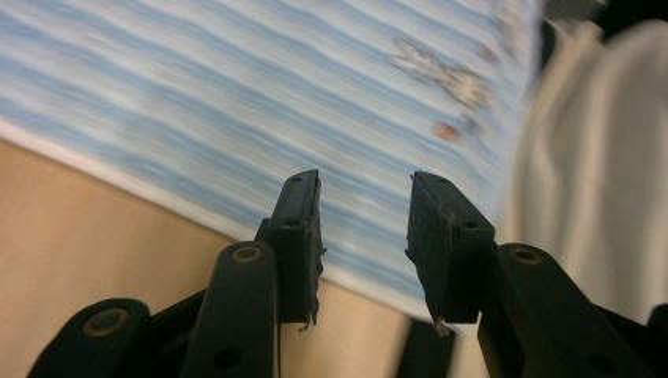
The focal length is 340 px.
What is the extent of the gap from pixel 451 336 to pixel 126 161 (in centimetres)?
18.4

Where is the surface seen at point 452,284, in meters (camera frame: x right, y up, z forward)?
(0.027, -0.022, 0.078)

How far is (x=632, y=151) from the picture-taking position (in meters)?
0.229

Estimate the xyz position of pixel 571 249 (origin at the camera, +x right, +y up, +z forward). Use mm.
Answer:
(143, -36, 205)

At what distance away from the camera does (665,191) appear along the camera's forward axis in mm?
217

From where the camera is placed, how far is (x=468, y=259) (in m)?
0.076

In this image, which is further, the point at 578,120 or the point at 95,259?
the point at 578,120

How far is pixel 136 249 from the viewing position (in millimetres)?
159

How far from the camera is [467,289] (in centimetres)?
7.8

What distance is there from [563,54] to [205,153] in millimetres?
268

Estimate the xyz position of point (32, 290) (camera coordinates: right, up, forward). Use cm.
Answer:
(-13.3, -4.5, 15.0)

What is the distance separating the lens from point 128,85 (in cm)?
17.3

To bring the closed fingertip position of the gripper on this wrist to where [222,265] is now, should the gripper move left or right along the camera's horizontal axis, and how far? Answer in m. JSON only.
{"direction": "left", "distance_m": 0.032}

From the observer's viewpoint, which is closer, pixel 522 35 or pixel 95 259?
pixel 95 259

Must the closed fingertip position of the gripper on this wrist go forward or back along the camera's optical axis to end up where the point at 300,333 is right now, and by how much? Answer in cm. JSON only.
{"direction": "forward", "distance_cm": 4.8}

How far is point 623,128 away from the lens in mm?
234

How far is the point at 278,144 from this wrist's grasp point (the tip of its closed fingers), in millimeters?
80

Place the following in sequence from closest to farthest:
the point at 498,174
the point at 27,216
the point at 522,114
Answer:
1. the point at 27,216
2. the point at 498,174
3. the point at 522,114

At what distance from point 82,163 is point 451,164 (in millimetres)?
189

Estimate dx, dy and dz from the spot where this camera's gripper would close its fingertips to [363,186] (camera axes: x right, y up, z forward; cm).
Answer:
(0.6, 0.9, 6.6)

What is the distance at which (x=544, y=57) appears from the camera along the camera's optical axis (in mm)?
252

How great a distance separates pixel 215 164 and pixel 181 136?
2.2 cm

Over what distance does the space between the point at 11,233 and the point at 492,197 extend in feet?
0.788

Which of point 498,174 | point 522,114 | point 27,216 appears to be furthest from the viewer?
point 522,114

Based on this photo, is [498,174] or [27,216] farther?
[498,174]

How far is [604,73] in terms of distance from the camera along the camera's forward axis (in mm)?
252

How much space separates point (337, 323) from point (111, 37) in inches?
7.37
